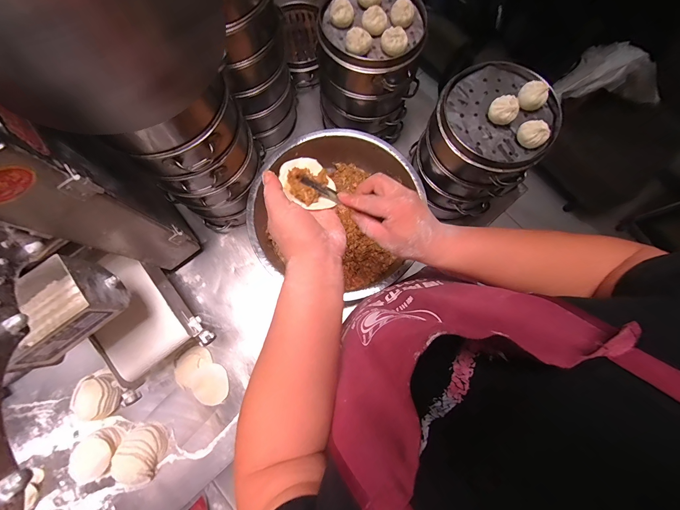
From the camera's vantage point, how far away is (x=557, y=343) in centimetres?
21.2

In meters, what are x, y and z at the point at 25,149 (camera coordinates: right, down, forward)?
(-0.311, -0.104, 0.290)

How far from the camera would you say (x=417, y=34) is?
52.4cm

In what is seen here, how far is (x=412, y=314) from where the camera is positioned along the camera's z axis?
1.108 ft

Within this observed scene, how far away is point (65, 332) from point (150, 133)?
0.946ft

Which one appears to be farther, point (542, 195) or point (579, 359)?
point (542, 195)

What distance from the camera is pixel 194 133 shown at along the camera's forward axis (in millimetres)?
420

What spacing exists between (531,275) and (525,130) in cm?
25.6

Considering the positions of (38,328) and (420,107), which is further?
(420,107)

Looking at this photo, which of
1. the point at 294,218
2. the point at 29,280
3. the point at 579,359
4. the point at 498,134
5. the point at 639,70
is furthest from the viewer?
the point at 639,70

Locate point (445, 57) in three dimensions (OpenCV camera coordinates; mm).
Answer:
(555, -1039, 1542)

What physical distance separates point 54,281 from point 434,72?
2.035 metres

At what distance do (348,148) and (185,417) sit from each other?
2.238 ft

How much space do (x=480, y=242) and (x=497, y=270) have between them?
0.038 m

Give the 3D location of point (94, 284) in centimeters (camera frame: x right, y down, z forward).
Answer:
(-33.9, 4.1, 40.6)

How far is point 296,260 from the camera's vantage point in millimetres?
295

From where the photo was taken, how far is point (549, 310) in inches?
9.54

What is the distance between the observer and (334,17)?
0.506 m

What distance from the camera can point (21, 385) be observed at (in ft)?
1.975

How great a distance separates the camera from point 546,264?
1.113ft

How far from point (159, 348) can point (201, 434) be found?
8.30 inches

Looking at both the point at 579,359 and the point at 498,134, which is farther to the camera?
the point at 498,134

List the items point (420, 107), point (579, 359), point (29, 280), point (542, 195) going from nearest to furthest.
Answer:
1. point (579, 359)
2. point (29, 280)
3. point (420, 107)
4. point (542, 195)
